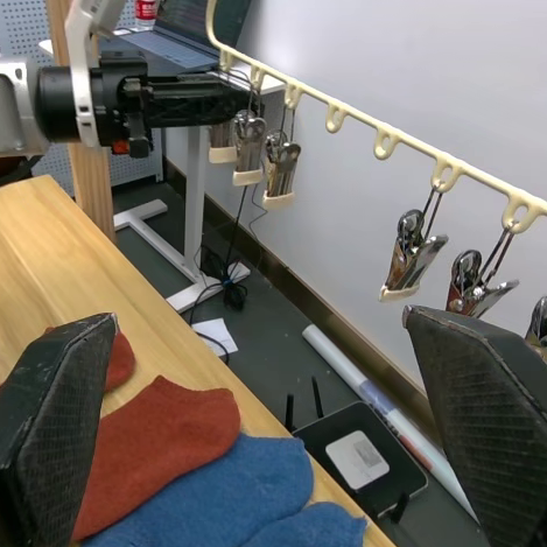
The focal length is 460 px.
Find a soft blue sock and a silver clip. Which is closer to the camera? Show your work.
Soft blue sock: at (224, 502), depth: about 32.2 cm
Silver clip: at (421, 257), depth: about 26.3 cm
Depths: 26.3 < 32.2
Closer to the camera: silver clip
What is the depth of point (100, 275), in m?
0.495
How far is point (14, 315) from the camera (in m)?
0.442
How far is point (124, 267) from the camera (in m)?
0.508
